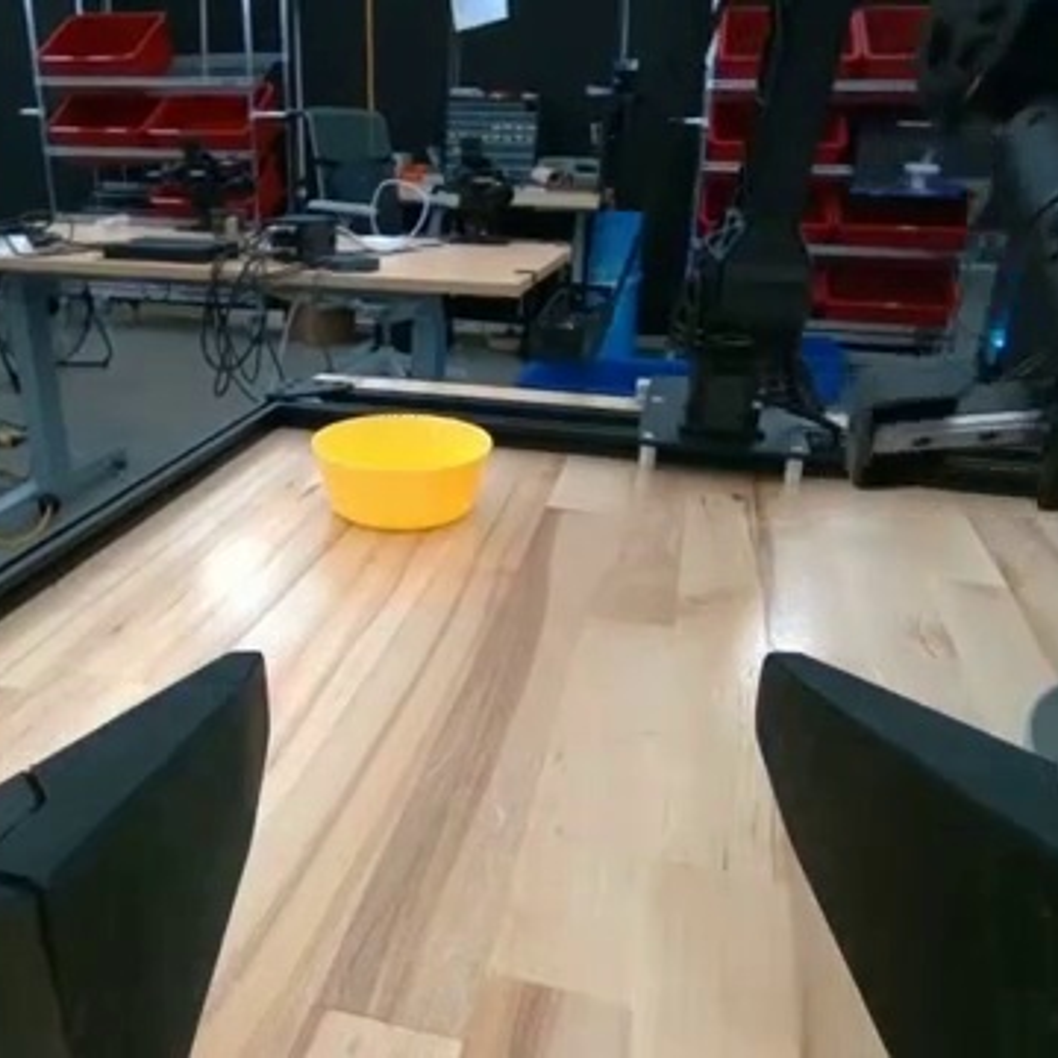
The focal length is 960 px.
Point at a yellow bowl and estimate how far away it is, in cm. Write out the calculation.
Pixel: (389, 483)
Endpoints: (321, 473), (480, 473)
Apparent span = 480 − 321 = 159 px
True span ≈ 10.1 cm
Depth = focal length × true span / apparent span = 960 × 10.1 / 159 = 61.0 cm
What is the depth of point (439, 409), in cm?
82.3
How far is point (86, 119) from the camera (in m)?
4.033
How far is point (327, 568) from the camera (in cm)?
55.0
